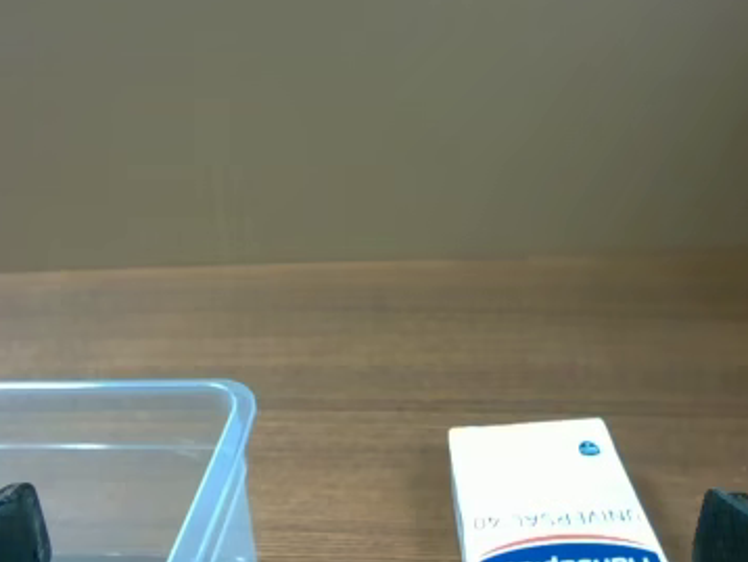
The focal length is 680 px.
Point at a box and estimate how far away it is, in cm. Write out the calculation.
Location: (558, 546)
Opposite edges: (459, 542), (646, 519)
Apparent size = sqrt((646 - 459)**2 + (542 - 519)**2) = 188 px
Actual size ~ 8.0 cm
Depth = focal length * actual size / apparent size = 680 * 8.0 / 188 = 28.9 cm
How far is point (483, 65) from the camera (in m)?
0.557
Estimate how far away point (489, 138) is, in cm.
58.5
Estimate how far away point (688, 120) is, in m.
0.569
